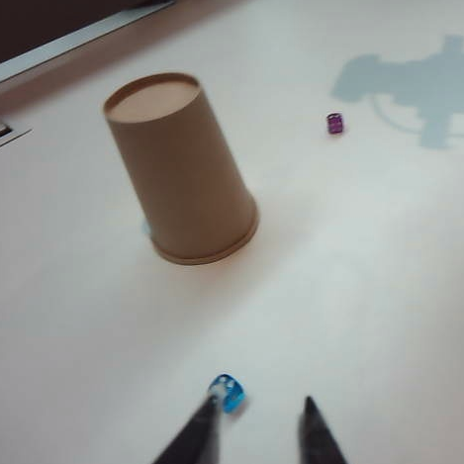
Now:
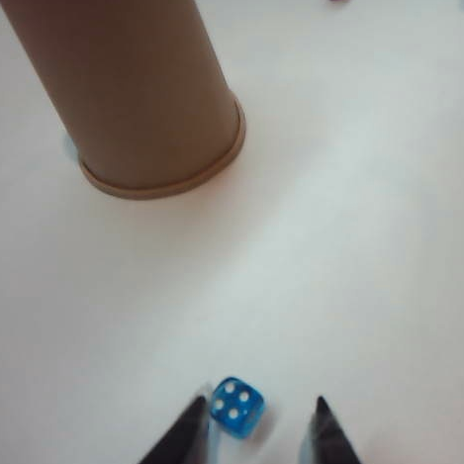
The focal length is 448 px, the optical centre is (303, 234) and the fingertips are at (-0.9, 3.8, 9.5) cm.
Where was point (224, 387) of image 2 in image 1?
[220, 378]
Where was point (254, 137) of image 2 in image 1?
[264, 227]
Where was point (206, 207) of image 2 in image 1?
[226, 272]
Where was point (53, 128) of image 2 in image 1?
[136, 214]
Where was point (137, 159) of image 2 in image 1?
[186, 239]
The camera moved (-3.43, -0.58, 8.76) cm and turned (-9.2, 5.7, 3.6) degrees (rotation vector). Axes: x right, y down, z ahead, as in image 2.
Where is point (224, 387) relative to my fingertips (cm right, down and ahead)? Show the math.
Match in image 1: (220, 378)
Lens distortion: small
With the camera's turn undone = (220, 378) rotated by (9.2, -5.7, -3.6) degrees = (184, 310)
Disparity in y = 310 − 387 = -77 px
Pixels from centre = 310 − 234 = 76 px
Depth = (focal length × move down − pixels from centre × move ahead) / disparity = (448 × (-0.58) − 76 × 8.76) / (-77) = (-259.84 − 665.76) / (-77) = -925.6 / (-77) = 12.0 cm
Right of the camera = (x − centre x) × depth / focal length = (224 − 303) × 12.0 / 448 = -2.1 cm
Down from the camera = (y − centre y) × depth / focal length = (387 − 234) × 12.0 / 448 = 4.1 cm
From the fingertips = (right, down, depth) − fingertips = (-2.1, 4.1, 12.0) − (-0.9, 3.8, 9.5) = (-1.2, 0.3, 2.5) cm
If I closed now, would that point be between the fingertips? no
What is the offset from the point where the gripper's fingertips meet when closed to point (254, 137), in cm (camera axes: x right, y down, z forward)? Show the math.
Match in image 1: (264, 227)
Lens distortion: small
With the camera's turn undone = (264, 227) rotated by (9.2, -5.7, -3.6) degrees = (215, 158)
Disparity in x = 215 − 254 = -39 px
Pixels from centre = 215 − 303 = -88 px
Depth = (focal length × move right − pixels from centre × move ahead) / disparity = (448 × (-3.43) − (-88) × 8.76) / (-39) = (-1536.64 − (-770.88)) / (-39) = -765.76 / (-39) = 19.6 cm
Right of the camera = (x − centre x) × depth / focal length = (254 − 303) × 19.6 / 448 = -2.1 cm
Down from the camera = (y − centre y) × depth / focal length = (137 − 234) × 19.6 / 448 = -4.2 cm
From the fingertips = (right, down, depth) − fingertips = (-2.1, -4.2, 19.6) − (-0.9, 3.8, 9.5) = (-1.2, -8.0, 10.1) cm
If I closed now, would that point be between the fingertips? no
